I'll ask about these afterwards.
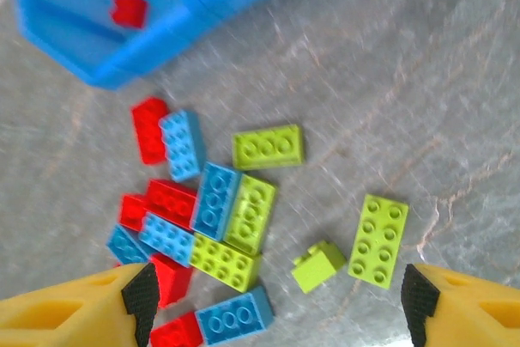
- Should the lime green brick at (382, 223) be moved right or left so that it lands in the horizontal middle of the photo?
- left
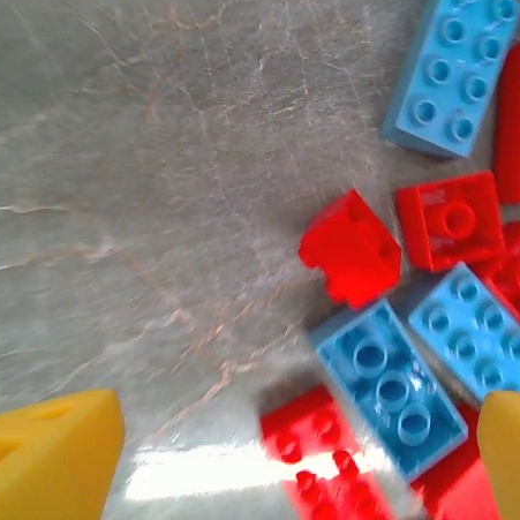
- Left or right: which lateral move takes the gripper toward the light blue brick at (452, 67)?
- right
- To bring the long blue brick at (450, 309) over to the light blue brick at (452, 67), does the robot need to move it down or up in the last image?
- up
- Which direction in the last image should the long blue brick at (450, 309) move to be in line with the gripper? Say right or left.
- left
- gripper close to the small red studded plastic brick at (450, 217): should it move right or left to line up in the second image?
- right
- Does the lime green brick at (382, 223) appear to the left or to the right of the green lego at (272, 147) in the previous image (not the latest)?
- right
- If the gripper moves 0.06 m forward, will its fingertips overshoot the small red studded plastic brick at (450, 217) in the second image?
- no
